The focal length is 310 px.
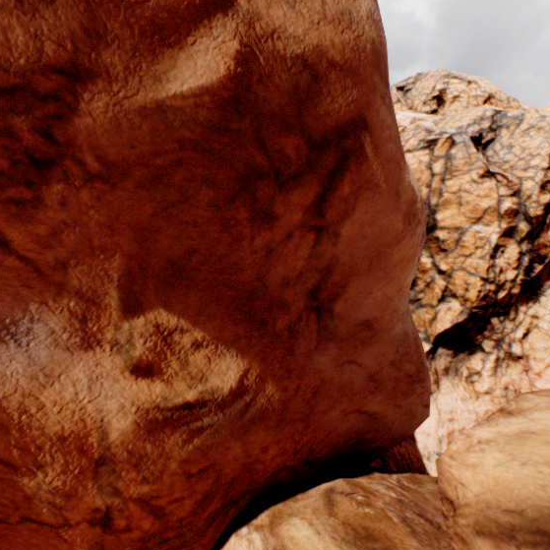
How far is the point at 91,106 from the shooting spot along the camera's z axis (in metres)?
3.17

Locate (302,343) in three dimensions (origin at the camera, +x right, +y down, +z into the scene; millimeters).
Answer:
(457, 1167, 5448)

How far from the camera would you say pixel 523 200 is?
21.4 metres

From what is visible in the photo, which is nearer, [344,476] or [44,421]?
[44,421]

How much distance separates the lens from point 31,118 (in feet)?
10.1

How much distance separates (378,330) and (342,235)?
2555 millimetres

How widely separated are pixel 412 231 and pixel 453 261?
19434 millimetres

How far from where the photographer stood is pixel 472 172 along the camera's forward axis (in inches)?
872

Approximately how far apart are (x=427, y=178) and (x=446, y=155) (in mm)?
1897

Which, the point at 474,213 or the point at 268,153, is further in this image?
the point at 474,213

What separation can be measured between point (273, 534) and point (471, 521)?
11.6ft

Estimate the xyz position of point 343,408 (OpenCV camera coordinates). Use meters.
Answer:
(1.41, 2.76, 6.69)

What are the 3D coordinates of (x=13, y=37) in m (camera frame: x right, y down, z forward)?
(-2.50, -2.26, 2.82)

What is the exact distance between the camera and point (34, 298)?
353 cm

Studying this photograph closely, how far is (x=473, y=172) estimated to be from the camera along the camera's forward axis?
22148 mm

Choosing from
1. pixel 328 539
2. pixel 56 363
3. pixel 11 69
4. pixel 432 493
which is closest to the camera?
pixel 11 69

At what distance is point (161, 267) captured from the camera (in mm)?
4127

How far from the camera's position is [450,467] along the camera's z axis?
361cm

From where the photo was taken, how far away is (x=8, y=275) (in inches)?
133

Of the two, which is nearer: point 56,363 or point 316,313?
point 56,363

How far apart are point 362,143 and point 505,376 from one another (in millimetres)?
24359

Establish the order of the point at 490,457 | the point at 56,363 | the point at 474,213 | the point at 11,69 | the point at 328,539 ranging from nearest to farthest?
the point at 11,69
the point at 490,457
the point at 56,363
the point at 328,539
the point at 474,213

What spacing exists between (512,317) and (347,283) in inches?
883
